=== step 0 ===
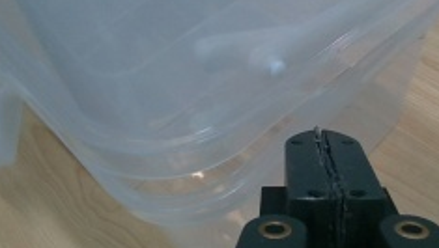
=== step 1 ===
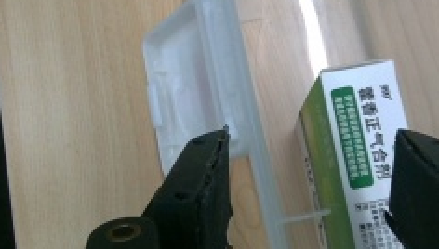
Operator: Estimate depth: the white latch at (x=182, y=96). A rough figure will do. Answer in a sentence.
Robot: The white latch at (x=182, y=96) appears at a camera distance of 183 mm.
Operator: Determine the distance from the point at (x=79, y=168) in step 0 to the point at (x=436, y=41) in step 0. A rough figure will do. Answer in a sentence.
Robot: The straight-line distance between the point at (x=79, y=168) in step 0 and the point at (x=436, y=41) in step 0 is 273 mm.
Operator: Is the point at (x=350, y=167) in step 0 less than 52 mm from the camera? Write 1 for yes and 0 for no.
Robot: 0
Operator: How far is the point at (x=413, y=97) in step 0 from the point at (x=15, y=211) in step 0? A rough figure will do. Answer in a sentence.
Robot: The distance from the point at (x=413, y=97) in step 0 to the point at (x=15, y=211) in step 0 is 267 mm.
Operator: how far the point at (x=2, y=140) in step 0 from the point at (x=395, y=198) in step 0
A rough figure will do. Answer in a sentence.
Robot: The vector from the point at (x=2, y=140) in step 0 to the point at (x=395, y=198) in step 0 has a length of 211 mm.
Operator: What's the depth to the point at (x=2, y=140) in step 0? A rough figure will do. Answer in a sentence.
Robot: The point at (x=2, y=140) in step 0 lies at roughly 220 mm from the camera.
